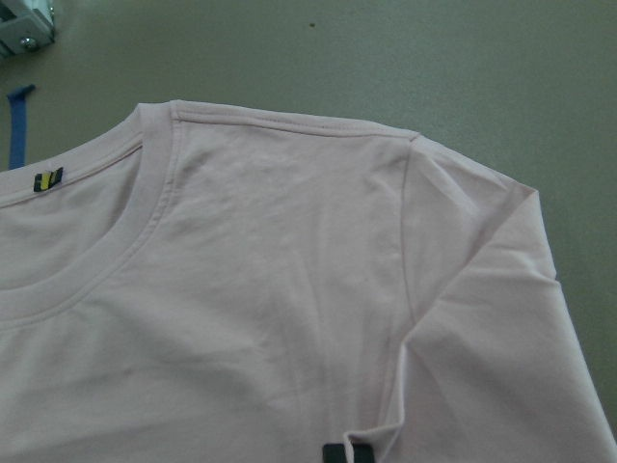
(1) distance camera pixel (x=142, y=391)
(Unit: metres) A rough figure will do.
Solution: The camera is 0.19 metres from pixel (x=142, y=391).
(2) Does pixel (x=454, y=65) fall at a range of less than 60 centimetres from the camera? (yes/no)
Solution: yes
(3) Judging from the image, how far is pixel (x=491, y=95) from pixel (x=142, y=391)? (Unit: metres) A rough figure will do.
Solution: Straight line: 0.21 metres.
